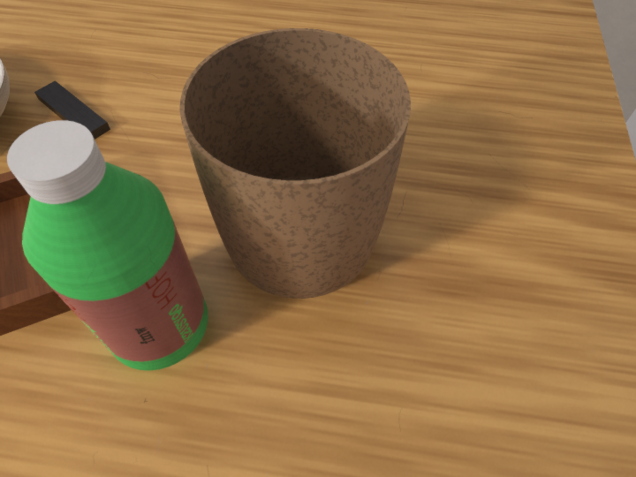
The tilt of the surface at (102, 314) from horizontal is 90°.
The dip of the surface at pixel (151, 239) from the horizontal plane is 59°.
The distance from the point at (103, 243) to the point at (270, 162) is 7 in.
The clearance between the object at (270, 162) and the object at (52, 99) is 5 in.
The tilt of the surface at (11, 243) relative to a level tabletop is 0°.
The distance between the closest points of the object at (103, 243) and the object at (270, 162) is 1 in.
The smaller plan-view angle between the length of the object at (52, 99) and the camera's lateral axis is 42°.
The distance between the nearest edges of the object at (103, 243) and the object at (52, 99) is 5 in.
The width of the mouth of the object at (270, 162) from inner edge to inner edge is 4 in.
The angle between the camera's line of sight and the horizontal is 56°.
